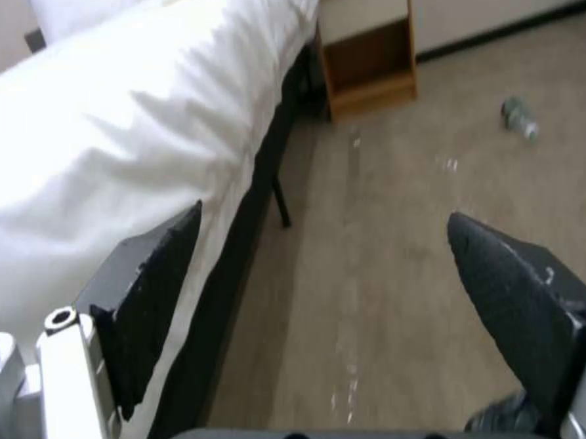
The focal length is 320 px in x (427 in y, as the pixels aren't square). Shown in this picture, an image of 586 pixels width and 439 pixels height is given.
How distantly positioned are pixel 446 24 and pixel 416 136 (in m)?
0.77

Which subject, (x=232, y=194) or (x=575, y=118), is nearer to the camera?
(x=232, y=194)

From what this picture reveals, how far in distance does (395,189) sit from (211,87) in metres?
0.73

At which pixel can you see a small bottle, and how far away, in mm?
(520,118), 1040 mm

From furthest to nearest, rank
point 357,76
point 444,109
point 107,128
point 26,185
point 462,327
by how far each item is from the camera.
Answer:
point 357,76 > point 444,109 > point 462,327 > point 107,128 > point 26,185

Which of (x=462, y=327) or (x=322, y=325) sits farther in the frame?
(x=322, y=325)

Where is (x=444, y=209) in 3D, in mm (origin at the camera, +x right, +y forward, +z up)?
(439, 919, 21)

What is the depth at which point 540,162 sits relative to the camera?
918 millimetres

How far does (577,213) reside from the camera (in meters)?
0.76

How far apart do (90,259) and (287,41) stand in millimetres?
896

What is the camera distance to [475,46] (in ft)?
5.42

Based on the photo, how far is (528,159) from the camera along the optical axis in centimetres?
94.4

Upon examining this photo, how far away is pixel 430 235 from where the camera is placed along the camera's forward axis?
34.31 inches

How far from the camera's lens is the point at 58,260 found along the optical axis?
0.25 m

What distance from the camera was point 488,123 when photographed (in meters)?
1.14

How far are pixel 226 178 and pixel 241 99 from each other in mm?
147

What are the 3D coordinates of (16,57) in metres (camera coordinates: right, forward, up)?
(-1.673, 1.958, 0.735)

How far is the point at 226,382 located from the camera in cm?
77.7
